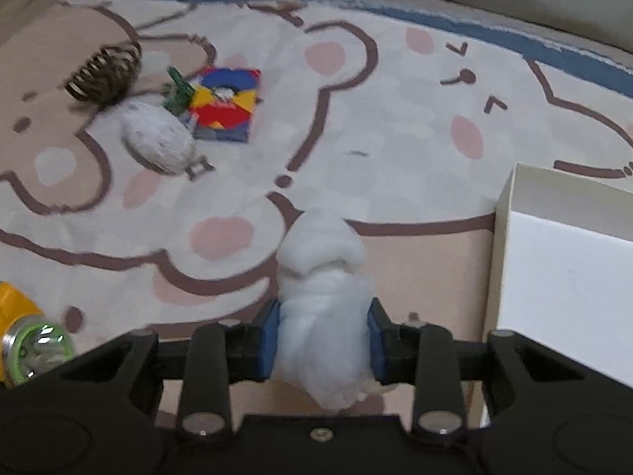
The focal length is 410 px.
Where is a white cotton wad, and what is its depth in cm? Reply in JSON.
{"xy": [323, 356], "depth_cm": 11.7}
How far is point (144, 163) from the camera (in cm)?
34.0
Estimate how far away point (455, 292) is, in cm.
26.2
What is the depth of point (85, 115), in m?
0.383
